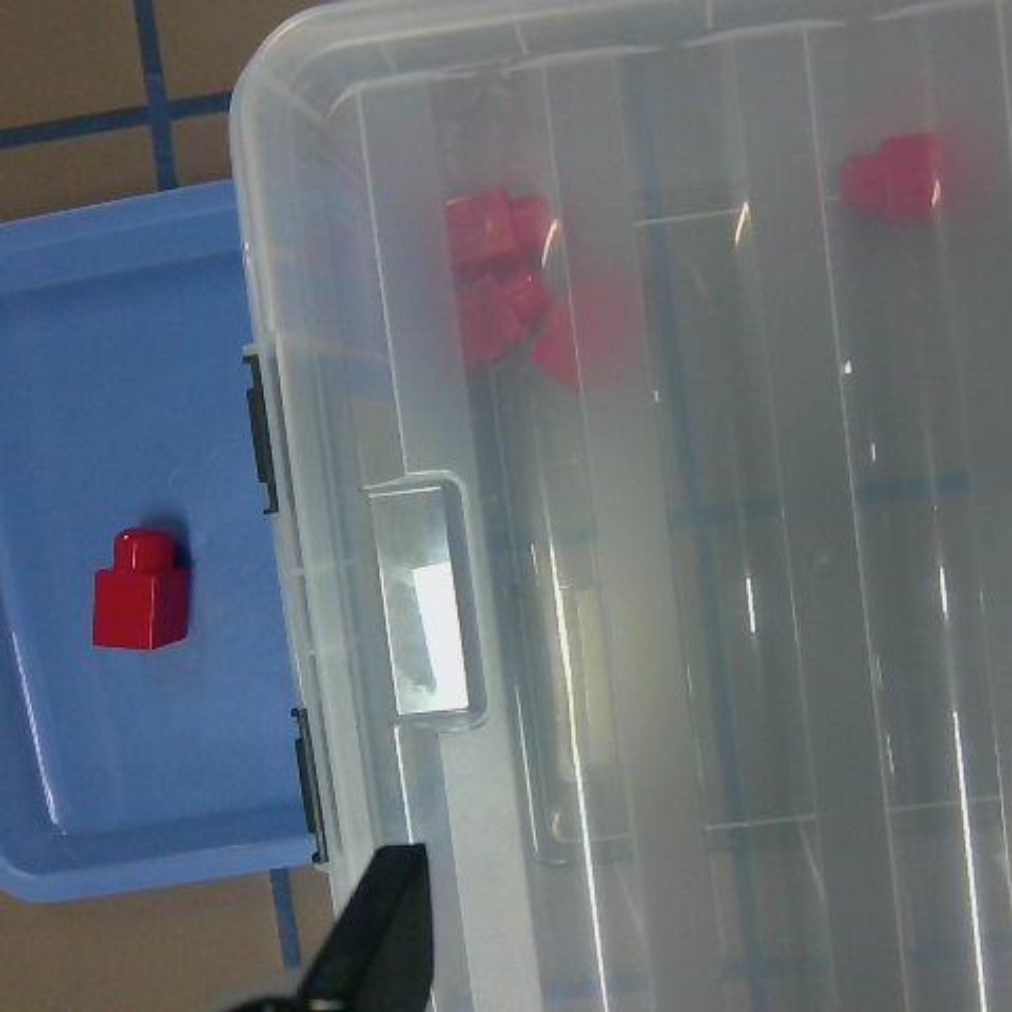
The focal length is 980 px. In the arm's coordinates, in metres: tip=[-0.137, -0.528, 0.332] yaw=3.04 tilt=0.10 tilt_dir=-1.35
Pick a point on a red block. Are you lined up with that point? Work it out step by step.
Red block: pixel (138, 593)
Spot straight below the gripper: (698, 612)
Offset right in the image ≈ -0.271 m
Offset up in the image ≈ 0.018 m
Image right, in the arm's axes = (cos(yaw), sin(yaw)) = (cos(3.04), sin(3.04)) = (-0.995, 0.101)
Image up, in the arm's axes = (-sin(yaw), cos(yaw)) = (-0.101, -0.995)
Move = offset right × image right + offset up × image up = -0.271 × (-0.995, 0.101) + 0.018 × (-0.101, -0.995) = (0.268, -0.045) m
Target = tip + move = (-0.137, -0.528) + (0.268, -0.045) = (0.131, -0.573) m
Distance to move = √(0.268² + (-0.045)²) = 0.272 m
Lined up (within 0.02 m)? 0.272 ≥ 0.02, so no
